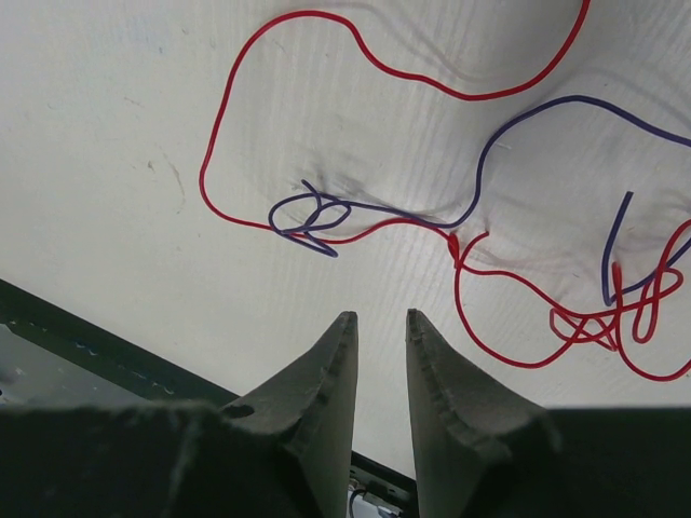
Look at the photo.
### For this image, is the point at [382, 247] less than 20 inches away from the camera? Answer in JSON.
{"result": true}

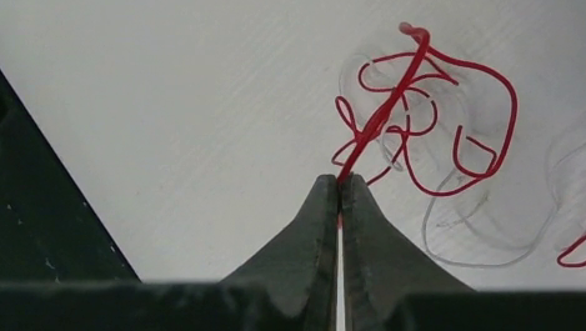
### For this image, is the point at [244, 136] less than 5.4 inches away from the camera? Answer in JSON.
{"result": false}

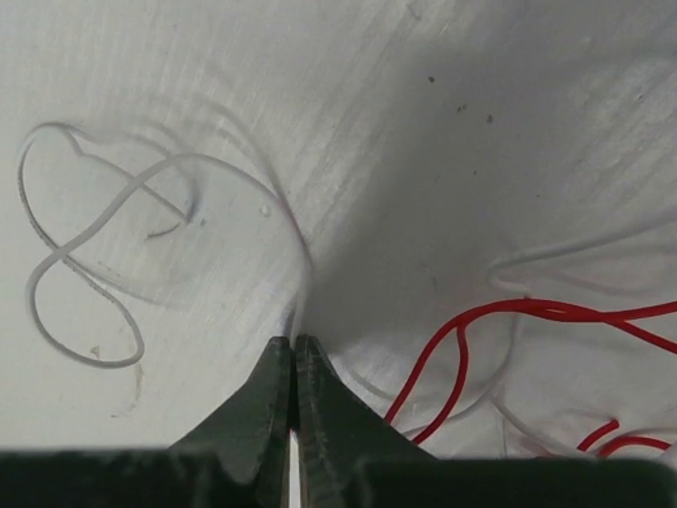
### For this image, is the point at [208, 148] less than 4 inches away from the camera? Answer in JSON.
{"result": false}

